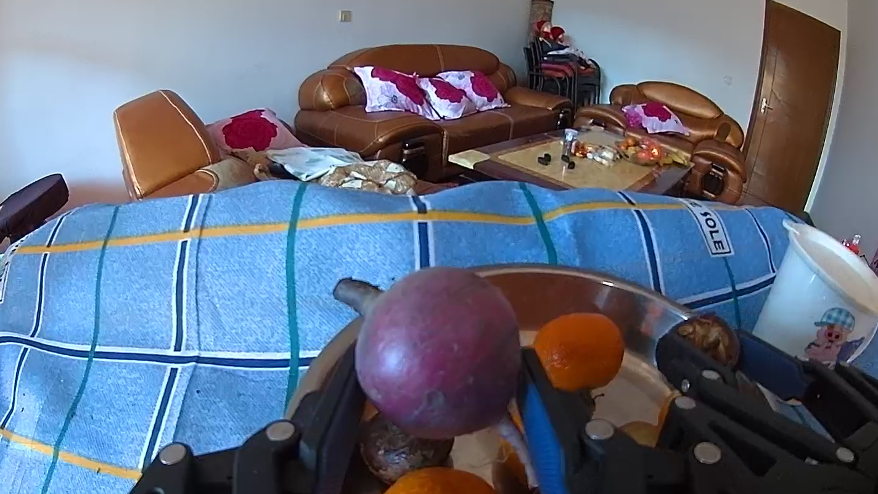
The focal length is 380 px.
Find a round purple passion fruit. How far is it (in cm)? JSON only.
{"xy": [437, 352], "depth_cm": 8.4}
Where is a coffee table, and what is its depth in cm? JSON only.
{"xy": [574, 163], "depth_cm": 150.1}
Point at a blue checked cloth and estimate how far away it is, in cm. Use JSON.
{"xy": [174, 311], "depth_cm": 19.3}
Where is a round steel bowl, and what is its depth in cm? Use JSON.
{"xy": [605, 289], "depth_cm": 21.0}
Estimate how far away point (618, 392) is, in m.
0.185
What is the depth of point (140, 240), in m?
0.200
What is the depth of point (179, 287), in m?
0.196
